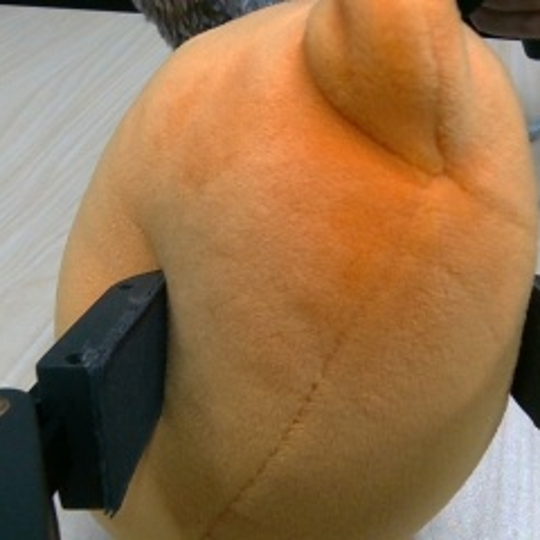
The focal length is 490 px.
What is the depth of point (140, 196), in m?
0.088
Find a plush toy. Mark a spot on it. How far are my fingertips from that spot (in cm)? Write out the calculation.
Where the fingertips would meet: pixel (336, 302), depth ≈ 11.4 cm
Plush toy: pixel (313, 293), depth ≈ 7.3 cm
Forward = object depth - fingertip depth = 7.3 - 11.4 = -4.1 cm
Right of the fingertips ≈ -0.7 cm
Down from the fingertips ≈ -0.4 cm
Total distance = √(forward² + right² + down²) = √((-4.1)² + (-0.7)² + (-0.4)²) = 4.2 cm
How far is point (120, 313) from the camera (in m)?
0.077
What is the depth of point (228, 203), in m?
0.076
